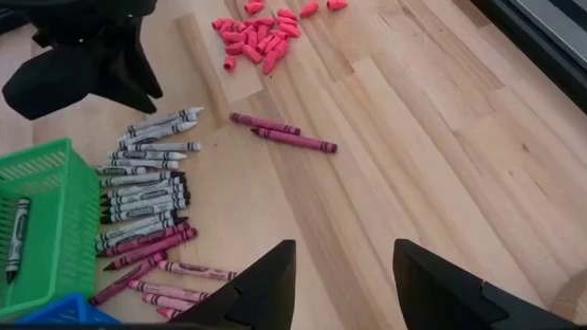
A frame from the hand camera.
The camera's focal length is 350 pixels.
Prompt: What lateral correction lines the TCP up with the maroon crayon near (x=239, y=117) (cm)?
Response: 9.0 centimetres to the left, roughly.

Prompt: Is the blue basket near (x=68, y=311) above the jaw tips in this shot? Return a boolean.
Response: False.

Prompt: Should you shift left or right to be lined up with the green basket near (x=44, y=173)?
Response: Should be left.

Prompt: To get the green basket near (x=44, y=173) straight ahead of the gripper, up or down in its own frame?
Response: Shift down.

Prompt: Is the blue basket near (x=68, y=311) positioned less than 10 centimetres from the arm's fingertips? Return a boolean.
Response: false

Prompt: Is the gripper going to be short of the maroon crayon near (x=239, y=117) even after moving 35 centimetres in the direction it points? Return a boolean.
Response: false

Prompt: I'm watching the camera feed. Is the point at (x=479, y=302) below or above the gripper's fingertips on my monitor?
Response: In the frame, the point at (x=479, y=302) is below the gripper's fingertips.

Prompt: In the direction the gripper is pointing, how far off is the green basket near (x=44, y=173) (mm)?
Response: About 228 millimetres along the axis.

